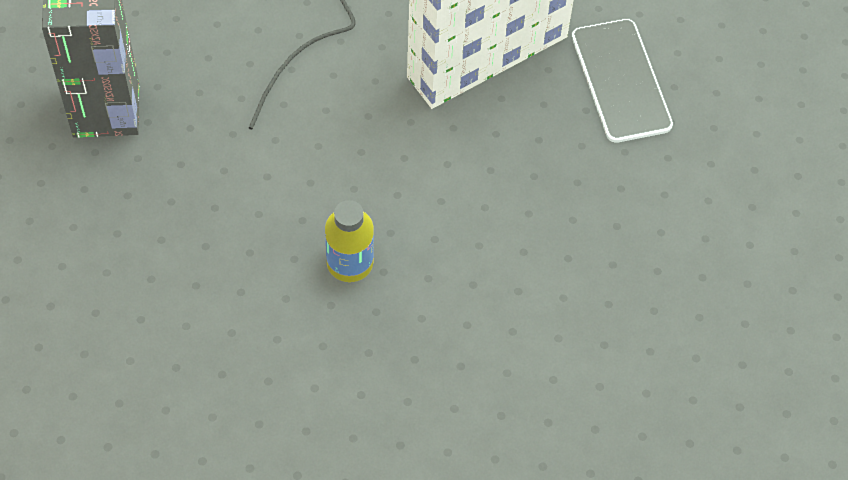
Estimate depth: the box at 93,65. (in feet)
about 5.8 ft

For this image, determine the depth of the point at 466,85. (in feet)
about 6.3 ft

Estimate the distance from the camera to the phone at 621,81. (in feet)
about 6.4 ft

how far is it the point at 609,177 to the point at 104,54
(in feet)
about 1.9 ft

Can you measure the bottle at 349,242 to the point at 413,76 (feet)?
about 0.9 ft

